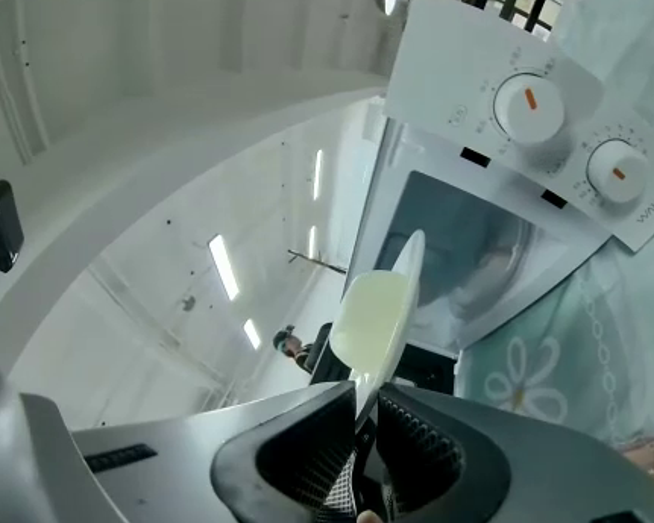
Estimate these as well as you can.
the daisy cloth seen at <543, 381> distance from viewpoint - 16.0 cm.
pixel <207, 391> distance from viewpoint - 428.2 cm.
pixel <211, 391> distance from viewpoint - 440.2 cm.
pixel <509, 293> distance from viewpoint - 23.3 cm.
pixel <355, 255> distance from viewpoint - 29.2 cm.
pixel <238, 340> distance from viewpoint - 494.5 cm.
